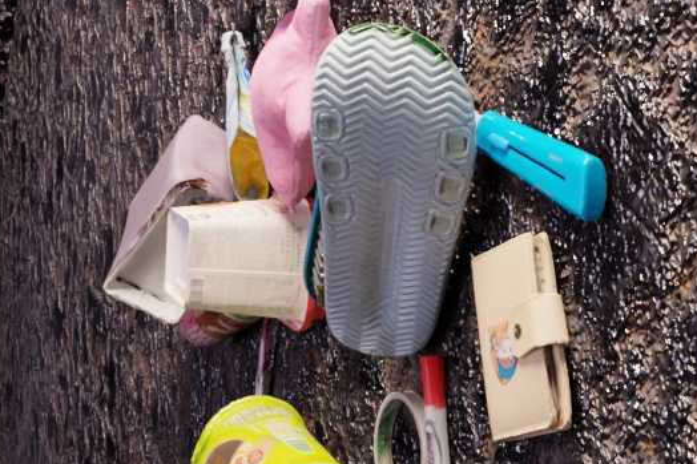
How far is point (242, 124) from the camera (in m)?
1.14
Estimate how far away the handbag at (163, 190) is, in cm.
120.7
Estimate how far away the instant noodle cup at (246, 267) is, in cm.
105.0
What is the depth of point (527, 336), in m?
0.71
